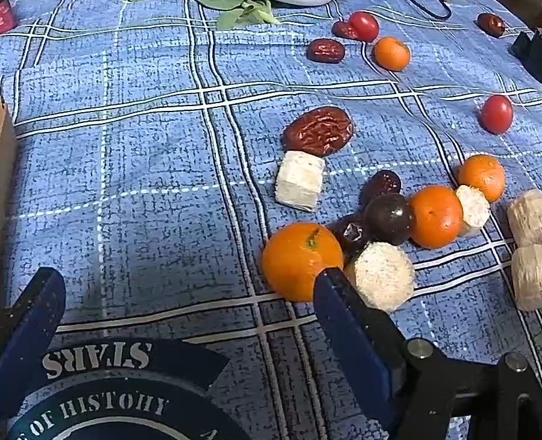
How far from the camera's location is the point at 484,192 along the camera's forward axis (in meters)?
0.21

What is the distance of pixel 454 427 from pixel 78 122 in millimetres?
286

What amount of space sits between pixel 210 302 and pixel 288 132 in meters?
0.11

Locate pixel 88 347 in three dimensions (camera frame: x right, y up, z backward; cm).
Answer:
(-7.7, -5.9, -14.3)

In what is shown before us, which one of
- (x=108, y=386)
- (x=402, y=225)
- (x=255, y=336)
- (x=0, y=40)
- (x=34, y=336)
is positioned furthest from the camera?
(x=0, y=40)

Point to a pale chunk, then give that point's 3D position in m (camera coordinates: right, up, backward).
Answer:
(380,276), at (0.050, -0.026, -0.161)

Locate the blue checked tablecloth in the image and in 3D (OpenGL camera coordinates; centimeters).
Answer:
[132,157], at (-8.3, 3.7, -20.9)

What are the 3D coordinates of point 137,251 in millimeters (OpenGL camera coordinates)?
(-65, -16, -175)

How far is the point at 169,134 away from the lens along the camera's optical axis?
0.22 metres

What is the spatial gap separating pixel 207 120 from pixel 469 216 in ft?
0.58

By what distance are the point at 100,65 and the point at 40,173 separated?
0.367 ft

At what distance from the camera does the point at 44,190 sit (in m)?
0.18

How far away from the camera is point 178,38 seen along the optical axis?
287 mm

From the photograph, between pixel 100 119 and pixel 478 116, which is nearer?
pixel 100 119

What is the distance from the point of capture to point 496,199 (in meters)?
0.21

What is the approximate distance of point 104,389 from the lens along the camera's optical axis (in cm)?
13.4

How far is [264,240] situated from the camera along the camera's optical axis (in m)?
0.19

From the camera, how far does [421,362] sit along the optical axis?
7.6cm

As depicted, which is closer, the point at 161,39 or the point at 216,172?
the point at 216,172
